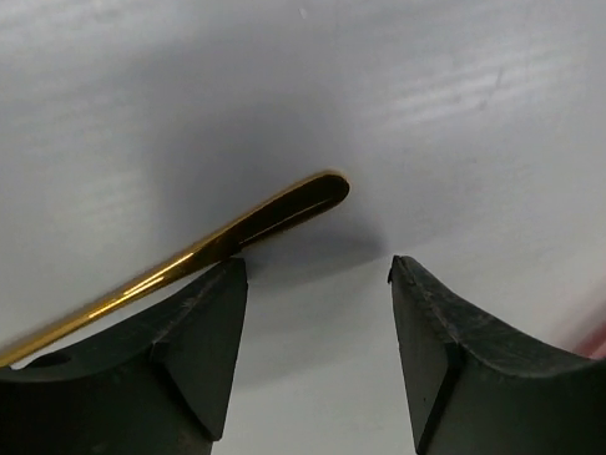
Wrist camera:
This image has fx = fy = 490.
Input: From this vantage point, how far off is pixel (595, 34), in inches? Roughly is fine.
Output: I'd say 5 in.
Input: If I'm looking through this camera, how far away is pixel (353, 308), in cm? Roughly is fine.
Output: Somewhere near 17 cm.
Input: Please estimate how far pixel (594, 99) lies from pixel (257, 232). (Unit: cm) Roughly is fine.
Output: roughly 11 cm
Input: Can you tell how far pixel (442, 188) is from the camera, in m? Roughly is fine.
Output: Roughly 0.15 m.
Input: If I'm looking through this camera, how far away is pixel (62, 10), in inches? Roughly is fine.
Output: Looks like 4 in.
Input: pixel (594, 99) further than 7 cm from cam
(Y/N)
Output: Y
